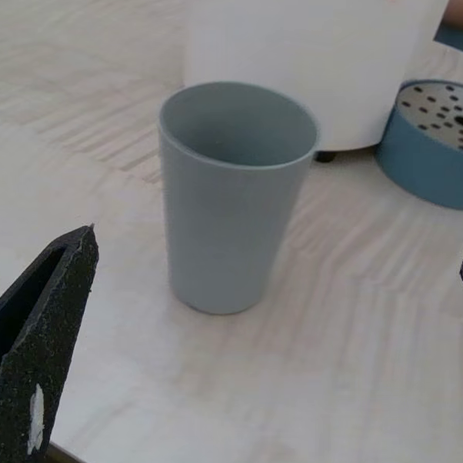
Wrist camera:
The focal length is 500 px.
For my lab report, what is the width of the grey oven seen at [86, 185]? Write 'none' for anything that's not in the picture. none
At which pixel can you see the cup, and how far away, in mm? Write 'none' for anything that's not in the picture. [231, 196], 233 mm
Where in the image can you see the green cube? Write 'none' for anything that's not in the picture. none
